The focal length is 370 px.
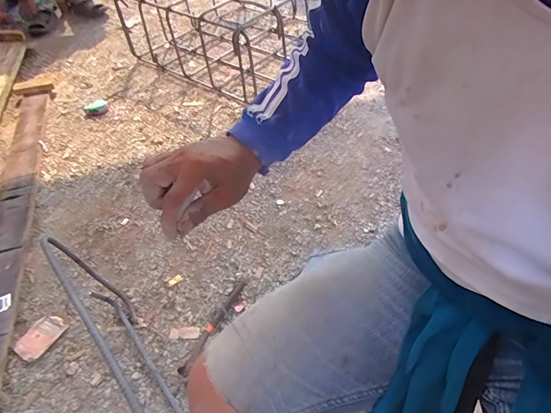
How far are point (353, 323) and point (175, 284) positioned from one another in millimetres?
516

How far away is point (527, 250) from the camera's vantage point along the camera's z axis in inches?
10.14

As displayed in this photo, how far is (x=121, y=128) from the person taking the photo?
129.5 cm

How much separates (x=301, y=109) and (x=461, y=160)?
22.6 cm

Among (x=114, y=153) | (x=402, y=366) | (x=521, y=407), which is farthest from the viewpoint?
(x=114, y=153)

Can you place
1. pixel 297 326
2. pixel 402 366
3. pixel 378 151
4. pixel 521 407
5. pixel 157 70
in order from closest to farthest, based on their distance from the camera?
pixel 521 407
pixel 402 366
pixel 297 326
pixel 378 151
pixel 157 70

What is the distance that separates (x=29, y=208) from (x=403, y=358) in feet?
3.30

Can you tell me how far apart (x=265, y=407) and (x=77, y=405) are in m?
0.43

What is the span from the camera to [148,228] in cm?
96.1

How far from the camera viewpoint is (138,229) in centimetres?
96.3

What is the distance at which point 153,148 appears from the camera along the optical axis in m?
1.20

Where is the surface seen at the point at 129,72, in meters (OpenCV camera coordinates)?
(-0.623, -0.573, 1.613)

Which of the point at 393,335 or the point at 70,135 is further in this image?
the point at 70,135

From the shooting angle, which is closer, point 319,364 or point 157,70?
point 319,364

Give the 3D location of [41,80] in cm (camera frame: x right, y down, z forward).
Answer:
(-96.3, -52.1, 156.2)

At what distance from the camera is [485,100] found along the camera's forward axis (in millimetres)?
213

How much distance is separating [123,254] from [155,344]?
0.26 m

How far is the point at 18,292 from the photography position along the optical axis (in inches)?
32.55

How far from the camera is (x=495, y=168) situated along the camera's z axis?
0.760 ft

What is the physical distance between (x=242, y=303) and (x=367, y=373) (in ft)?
1.34

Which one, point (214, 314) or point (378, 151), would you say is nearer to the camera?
point (214, 314)

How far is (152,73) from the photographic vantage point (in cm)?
157.4

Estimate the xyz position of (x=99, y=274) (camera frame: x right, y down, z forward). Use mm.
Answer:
(-407, 158, 872)
